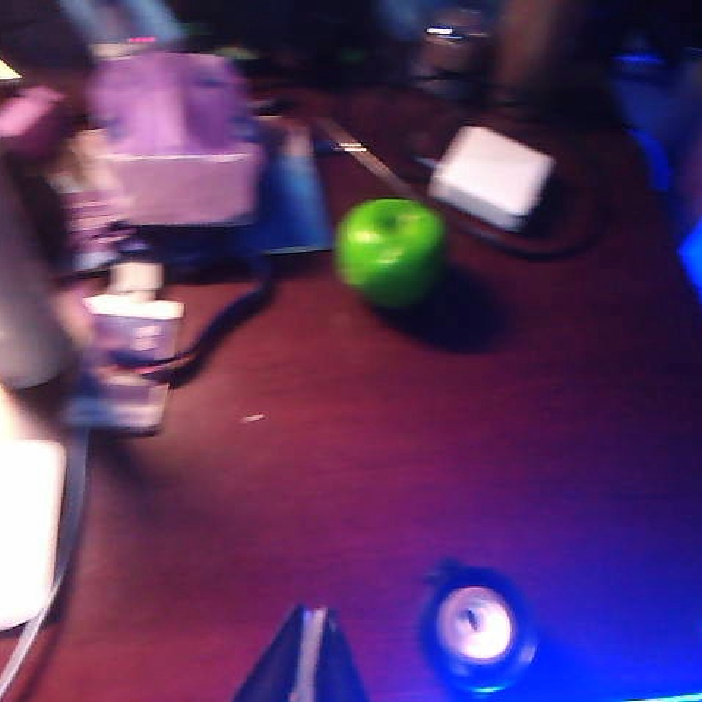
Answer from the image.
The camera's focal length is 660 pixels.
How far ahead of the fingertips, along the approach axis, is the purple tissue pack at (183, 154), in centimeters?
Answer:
about 40.1 centimeters
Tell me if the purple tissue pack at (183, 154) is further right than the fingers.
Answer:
no
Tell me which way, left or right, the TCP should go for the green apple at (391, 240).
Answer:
right
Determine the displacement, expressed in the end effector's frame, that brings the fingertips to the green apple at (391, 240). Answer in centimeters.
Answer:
1.6 centimeters right; 7.8 centimeters down; 38.4 centimeters forward
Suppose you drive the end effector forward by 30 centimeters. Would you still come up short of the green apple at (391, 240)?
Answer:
yes
